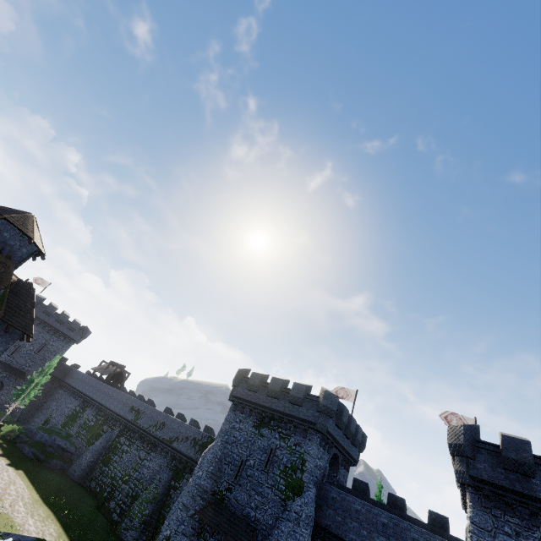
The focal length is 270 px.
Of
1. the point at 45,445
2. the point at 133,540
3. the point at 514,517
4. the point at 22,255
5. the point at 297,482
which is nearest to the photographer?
the point at 514,517

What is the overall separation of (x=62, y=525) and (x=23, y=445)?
1838cm

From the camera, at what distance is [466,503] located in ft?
54.6

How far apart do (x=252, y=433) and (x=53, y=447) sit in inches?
1129

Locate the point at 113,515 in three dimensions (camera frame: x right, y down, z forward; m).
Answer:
(-16.63, 25.95, 28.69)

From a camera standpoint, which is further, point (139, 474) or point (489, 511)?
point (139, 474)

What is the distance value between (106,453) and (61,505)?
10749mm

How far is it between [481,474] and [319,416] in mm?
10608

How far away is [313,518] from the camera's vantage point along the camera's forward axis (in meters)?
19.5

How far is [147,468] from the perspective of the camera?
101ft

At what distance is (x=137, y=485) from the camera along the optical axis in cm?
2984

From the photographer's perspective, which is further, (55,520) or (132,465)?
(132,465)

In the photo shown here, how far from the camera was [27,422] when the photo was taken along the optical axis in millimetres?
47938

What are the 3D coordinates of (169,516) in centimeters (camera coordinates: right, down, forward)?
(-829, 2021, 2219)

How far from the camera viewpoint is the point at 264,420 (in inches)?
990

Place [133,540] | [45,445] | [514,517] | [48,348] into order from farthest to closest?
[48,348] → [45,445] → [133,540] → [514,517]

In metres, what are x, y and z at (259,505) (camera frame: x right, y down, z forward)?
(-0.87, 17.91, 20.66)

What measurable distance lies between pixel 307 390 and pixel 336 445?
17.7 feet

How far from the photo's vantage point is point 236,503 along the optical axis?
2144 centimetres

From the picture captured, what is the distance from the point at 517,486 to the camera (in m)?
15.2

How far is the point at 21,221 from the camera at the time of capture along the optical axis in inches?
893

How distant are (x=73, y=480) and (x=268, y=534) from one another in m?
27.8

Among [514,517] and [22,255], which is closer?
[514,517]
